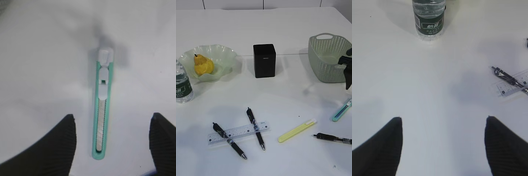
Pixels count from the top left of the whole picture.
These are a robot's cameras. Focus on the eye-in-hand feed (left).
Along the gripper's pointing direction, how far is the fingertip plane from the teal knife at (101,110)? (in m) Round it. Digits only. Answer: 0.06
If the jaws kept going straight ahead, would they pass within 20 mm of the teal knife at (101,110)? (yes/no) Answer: no
